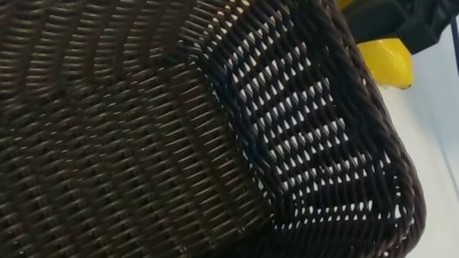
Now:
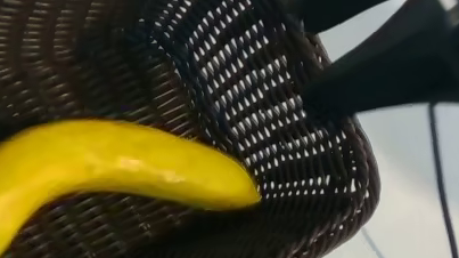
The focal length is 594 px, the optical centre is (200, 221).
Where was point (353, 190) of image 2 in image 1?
[398, 216]
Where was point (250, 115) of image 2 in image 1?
[289, 138]
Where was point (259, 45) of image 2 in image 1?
[301, 67]
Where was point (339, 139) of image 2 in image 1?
[383, 164]
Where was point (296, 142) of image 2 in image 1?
[337, 166]
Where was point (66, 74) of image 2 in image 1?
[104, 94]
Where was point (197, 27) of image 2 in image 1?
[237, 49]
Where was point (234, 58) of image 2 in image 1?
[274, 80]
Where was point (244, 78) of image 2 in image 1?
[284, 100]
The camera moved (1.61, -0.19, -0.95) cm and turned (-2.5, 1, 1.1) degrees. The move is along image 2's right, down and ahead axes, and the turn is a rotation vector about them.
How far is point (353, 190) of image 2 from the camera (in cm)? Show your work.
Same point in image 1: (398, 216)
Lens distortion: small
Without the rotation = (398, 216) rotated by (2.5, -1, -1.1) degrees = (386, 186)
Disparity in x = 386 - 353 = 33 px
Pixels from centre = 386 - 200 = 186 px
Depth = (focal length * move right - pixels from centre * move ahead) / disparity = (594 * 1.61 - 186 * (-0.95)) / 33 = (956.34 - (-176.7)) / 33 = 1133.04 / 33 = 34.3 cm
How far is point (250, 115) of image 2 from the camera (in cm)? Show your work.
Same point in image 1: (289, 138)
Lens distortion: small
Without the rotation = (289, 138) rotated by (2.5, -1, -1.1) degrees = (277, 110)
Disparity in x = 277 - 250 = 27 px
Pixels from centre = 277 - 200 = 77 px
Depth = (focal length * move right - pixels from centre * move ahead) / disparity = (594 * 1.61 - 77 * (-0.95)) / 27 = (956.34 - (-73.15)) / 27 = 1029.49 / 27 = 38.1 cm
